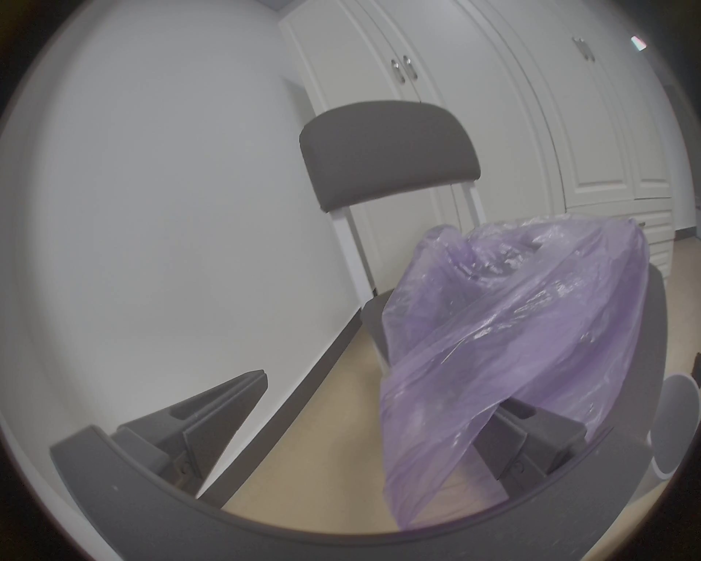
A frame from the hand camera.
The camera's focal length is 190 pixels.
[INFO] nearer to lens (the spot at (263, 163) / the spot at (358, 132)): the spot at (358, 132)
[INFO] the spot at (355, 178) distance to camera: 29.3 centimeters
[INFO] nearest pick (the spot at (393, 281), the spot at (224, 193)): the spot at (224, 193)
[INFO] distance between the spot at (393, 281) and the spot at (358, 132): 60.7 centimeters
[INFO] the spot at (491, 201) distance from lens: 51.3 centimeters
